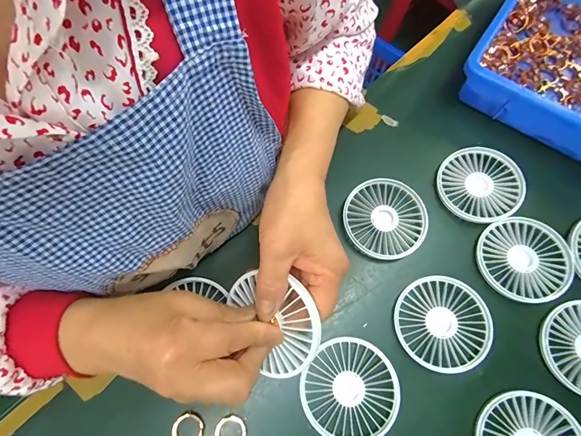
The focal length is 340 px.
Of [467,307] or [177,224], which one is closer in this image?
[177,224]

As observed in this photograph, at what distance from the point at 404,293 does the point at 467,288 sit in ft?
0.20

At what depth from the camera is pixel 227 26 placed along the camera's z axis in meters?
0.19

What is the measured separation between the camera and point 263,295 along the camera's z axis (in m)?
0.26

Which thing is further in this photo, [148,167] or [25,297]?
[25,297]

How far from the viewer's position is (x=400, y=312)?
34.4cm

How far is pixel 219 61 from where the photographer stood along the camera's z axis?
199 mm

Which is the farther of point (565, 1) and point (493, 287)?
point (565, 1)

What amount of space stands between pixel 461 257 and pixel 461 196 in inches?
2.89

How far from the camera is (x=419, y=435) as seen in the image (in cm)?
31.2

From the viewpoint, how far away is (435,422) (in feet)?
1.03

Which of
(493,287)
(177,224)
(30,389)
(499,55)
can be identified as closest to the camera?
(177,224)

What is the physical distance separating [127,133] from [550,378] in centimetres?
40.0

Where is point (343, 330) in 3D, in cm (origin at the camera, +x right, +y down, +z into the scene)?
(5.3, 11.2, 34.3)

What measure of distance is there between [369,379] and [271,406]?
3.76 inches

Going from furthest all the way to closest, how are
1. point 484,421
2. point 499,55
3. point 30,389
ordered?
point 499,55
point 484,421
point 30,389

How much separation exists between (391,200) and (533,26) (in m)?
0.31

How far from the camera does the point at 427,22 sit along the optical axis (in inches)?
38.27

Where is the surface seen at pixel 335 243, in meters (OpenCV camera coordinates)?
(0.034, 0.020, 0.263)

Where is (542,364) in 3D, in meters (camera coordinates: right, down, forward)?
(0.236, 0.137, 0.320)

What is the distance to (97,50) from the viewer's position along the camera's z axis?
0.16 meters

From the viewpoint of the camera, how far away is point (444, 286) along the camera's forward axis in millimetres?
349

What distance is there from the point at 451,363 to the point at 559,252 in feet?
0.54
